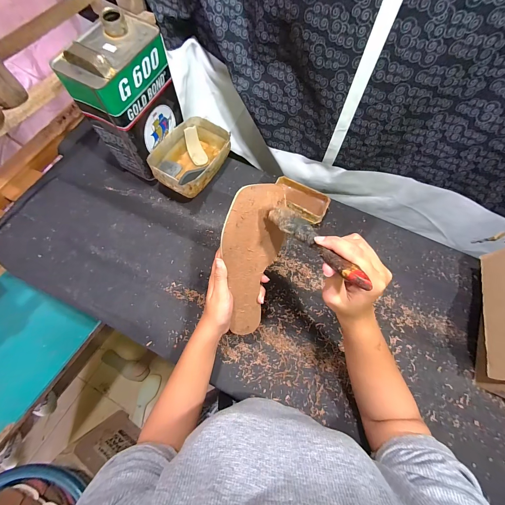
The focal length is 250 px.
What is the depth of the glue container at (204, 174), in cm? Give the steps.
Edge pixels: (214, 124), (165, 186)
Actual span parallel to the image plane ≈ 18.0 cm
Span in pixels = √((214 - 165)² + (186 - 124)²) = 79 px
Distance from the camera = focal length · actual span / span in pixels = 250 · 18.0 / 79 = 57.0 cm
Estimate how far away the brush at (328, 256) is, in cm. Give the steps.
Edge pixels: (271, 210), (372, 288)
Actual span parallel to the image plane ≈ 13.4 cm
Span in pixels = √((372 - 271)² + (288 - 210)²) = 128 px
Distance from the camera = focal length · actual span / span in pixels = 250 · 13.4 / 128 = 26.2 cm
